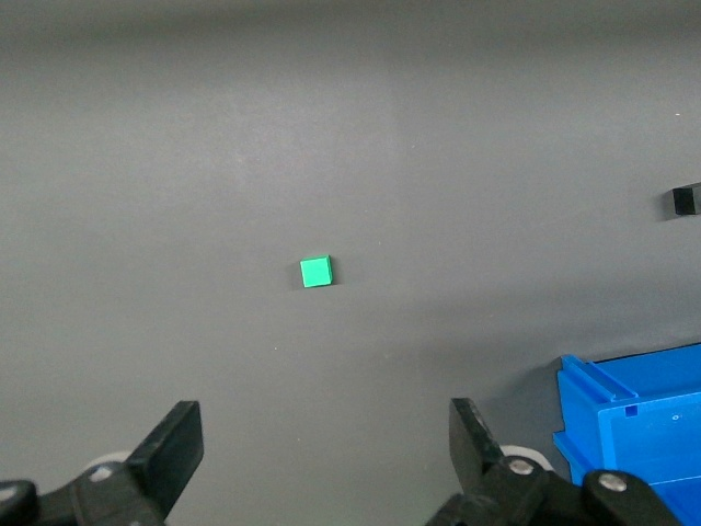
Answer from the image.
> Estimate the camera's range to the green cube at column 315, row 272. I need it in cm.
The green cube at column 315, row 272 sits about 57.5 cm away.
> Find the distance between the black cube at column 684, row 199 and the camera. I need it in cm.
Close to 55.6 cm.
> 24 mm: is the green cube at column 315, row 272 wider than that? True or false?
true
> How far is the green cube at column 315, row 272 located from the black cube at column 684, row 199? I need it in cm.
Best guess: 49.7 cm.
